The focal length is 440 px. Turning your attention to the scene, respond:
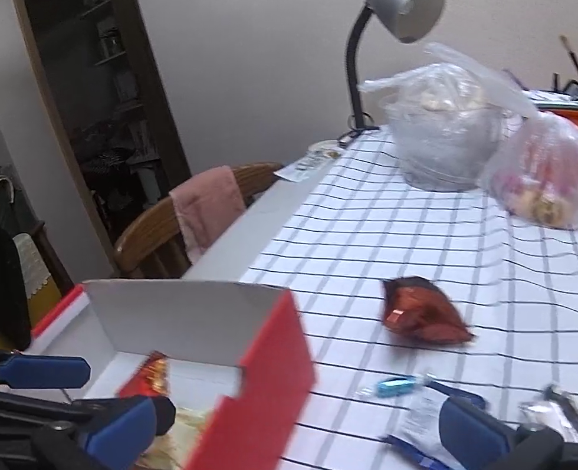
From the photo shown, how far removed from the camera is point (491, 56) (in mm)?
914

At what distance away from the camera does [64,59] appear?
294.3 centimetres

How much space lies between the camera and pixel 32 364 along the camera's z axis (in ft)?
0.647

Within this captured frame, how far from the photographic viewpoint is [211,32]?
3.790 feet

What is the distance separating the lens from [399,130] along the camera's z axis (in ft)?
2.428

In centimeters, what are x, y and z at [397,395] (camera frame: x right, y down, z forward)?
(9.8, 14.3, 36.8)

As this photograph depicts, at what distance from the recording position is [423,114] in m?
0.696

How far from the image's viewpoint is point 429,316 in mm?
390

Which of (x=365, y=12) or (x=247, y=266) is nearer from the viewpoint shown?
(x=247, y=266)

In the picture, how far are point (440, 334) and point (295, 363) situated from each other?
5.73 inches

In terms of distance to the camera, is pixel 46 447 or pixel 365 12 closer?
pixel 46 447

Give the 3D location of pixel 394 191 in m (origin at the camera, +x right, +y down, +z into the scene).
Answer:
(0.184, -0.079, 0.754)

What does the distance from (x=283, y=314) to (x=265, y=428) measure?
92 millimetres

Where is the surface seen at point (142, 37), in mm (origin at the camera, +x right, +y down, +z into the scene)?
(-929, -1291, 2510)

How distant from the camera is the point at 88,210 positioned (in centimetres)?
218.1

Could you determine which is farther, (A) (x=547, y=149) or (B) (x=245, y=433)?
(A) (x=547, y=149)

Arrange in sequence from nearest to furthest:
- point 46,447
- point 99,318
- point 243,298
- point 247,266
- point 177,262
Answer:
1. point 46,447
2. point 243,298
3. point 99,318
4. point 247,266
5. point 177,262

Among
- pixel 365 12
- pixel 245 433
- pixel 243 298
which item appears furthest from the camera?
pixel 365 12

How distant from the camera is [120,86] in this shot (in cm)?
316.1

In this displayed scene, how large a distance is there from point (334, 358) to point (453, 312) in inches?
5.09

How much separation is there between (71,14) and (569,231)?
3536mm

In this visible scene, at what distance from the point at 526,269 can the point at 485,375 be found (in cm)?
18.0

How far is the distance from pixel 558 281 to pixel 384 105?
445 mm
